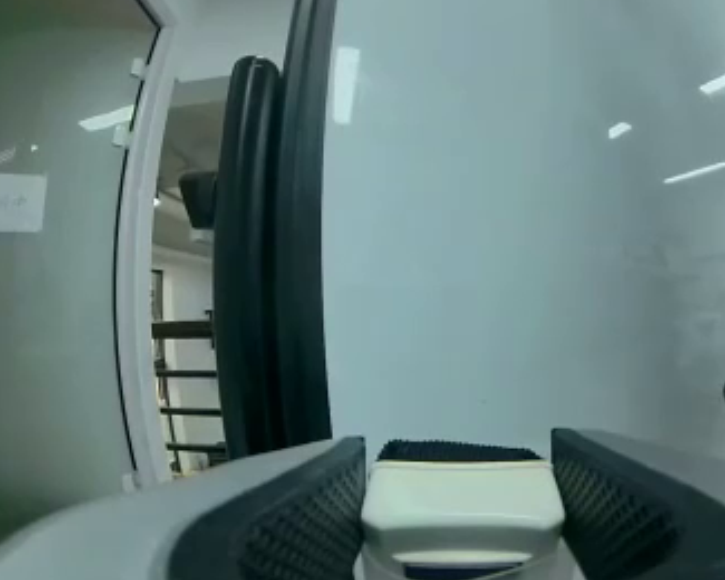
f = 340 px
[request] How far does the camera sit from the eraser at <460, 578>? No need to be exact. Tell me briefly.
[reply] 65 millimetres from the camera.
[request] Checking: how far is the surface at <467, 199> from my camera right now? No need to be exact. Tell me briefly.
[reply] It's about 136 millimetres away.
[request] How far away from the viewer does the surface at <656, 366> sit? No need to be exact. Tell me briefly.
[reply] 138 millimetres.
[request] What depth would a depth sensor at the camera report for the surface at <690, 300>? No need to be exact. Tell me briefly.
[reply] Roughly 140 millimetres.
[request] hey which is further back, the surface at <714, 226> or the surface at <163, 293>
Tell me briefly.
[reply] Looks like the surface at <163, 293>.
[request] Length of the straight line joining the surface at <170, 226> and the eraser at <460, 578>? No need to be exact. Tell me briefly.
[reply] About 4681 millimetres apart.
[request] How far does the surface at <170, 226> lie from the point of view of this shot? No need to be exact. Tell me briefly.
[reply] 4010 millimetres.
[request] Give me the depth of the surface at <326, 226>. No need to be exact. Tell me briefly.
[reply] Close to 134 millimetres.
